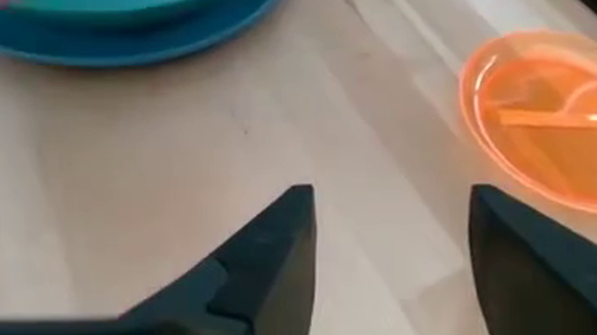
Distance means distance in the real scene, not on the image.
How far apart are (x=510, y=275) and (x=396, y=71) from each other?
1.011ft

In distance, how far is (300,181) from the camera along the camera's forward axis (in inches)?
12.65

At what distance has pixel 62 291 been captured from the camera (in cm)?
27.6

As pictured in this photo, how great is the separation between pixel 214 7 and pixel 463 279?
0.763 feet

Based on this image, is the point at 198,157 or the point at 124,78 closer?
the point at 198,157

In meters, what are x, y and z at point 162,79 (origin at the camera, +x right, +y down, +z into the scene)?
(-0.086, -0.056, 0.360)

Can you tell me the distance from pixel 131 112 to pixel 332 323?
0.568 feet

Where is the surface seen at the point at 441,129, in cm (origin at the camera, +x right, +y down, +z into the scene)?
(9.1, -2.4, 35.0)

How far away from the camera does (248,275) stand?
0.071m

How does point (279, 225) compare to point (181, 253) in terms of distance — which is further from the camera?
point (181, 253)

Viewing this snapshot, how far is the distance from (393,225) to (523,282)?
22.9cm

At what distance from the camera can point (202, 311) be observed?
0.063m

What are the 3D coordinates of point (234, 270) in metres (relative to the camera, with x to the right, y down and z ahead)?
(-0.008, 0.013, 0.073)

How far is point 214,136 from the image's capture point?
1.101 ft

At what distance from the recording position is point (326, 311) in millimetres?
277

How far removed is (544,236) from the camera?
0.080m

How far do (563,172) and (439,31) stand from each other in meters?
0.140

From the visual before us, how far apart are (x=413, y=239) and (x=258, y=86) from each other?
5.49 inches

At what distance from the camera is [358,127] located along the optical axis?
1.136 ft

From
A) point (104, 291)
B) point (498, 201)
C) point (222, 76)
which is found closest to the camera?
point (498, 201)

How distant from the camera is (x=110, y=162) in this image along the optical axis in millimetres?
321

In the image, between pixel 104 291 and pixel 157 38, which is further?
pixel 157 38

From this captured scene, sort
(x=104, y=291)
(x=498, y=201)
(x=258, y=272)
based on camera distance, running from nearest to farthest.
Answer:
(x=258, y=272), (x=498, y=201), (x=104, y=291)
